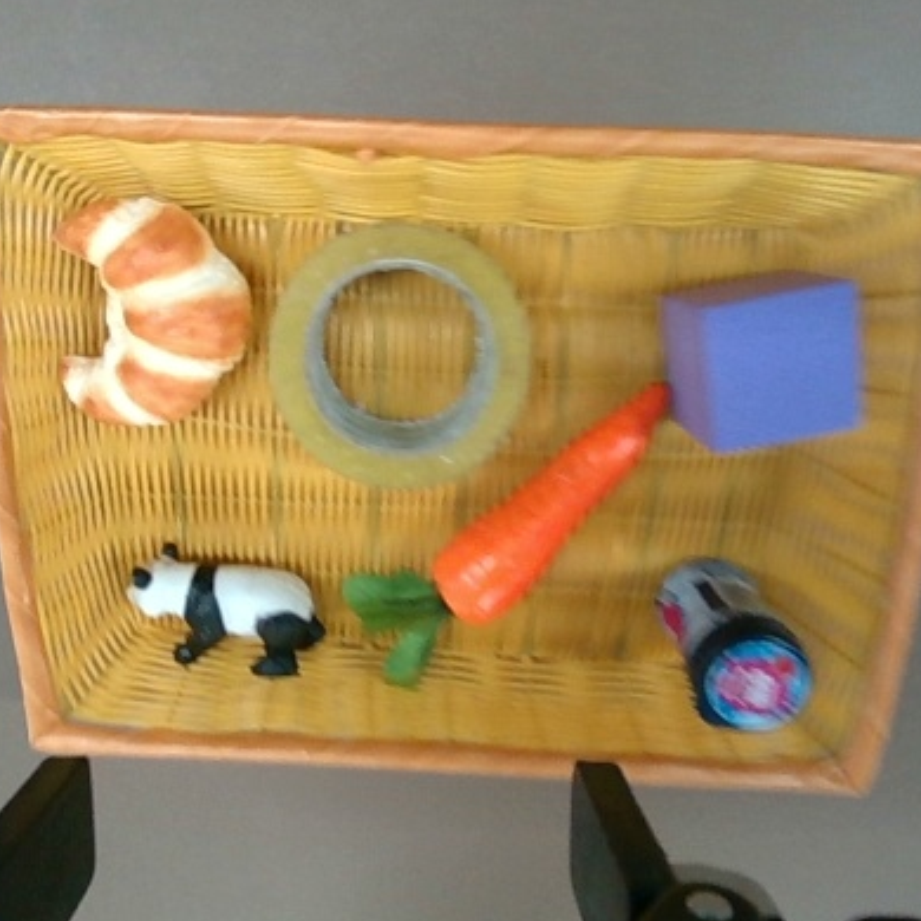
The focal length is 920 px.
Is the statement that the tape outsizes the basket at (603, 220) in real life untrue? yes
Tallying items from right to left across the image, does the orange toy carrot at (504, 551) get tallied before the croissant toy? yes
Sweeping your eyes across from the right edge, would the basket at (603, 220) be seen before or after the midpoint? before
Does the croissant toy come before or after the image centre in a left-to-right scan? before
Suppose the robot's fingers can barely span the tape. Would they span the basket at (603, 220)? no
